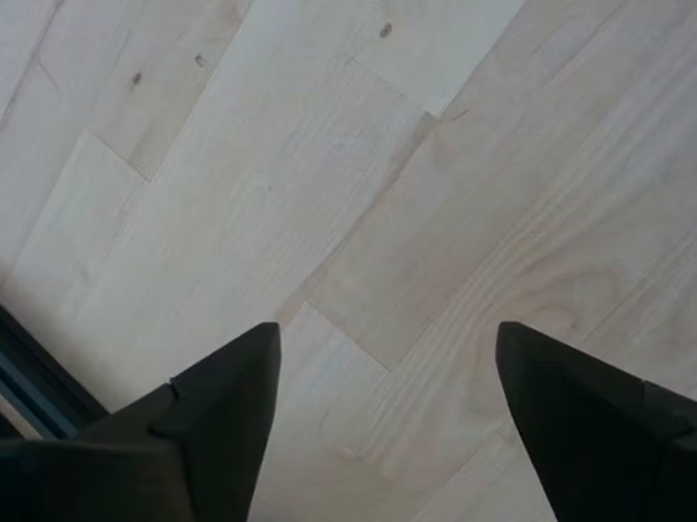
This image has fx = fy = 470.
How far is pixel (426, 203) from where the picture was taken in millimetres? A rough figure will do. Reply in plain English.
The depth is 184 mm.
What's the depth of pixel (334, 83) in this frame in millimetres? A rough figure will do. Reply in plain English.
Looks like 190 mm.
Pixel (363, 492) or pixel (465, 93), which one's closer? Reply in plain English.
pixel (465, 93)
camera to pixel (115, 87) distance pls
In millimetres, please. A rough figure will do. Reply in plain English.
220 mm from the camera.
